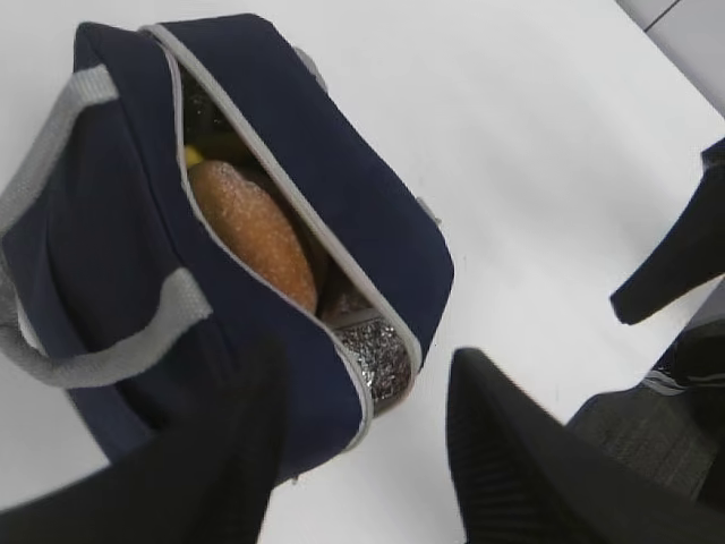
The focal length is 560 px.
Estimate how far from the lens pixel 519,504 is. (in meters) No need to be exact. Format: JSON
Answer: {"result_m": 0.08}
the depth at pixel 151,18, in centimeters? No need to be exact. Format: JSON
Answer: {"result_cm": 49}
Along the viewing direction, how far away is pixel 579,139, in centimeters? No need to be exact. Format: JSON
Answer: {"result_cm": 60}
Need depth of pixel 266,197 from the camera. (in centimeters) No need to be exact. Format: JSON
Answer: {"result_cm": 30}
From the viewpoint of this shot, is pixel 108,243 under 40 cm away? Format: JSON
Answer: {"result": true}
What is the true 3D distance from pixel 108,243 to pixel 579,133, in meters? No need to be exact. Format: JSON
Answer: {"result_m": 0.52}
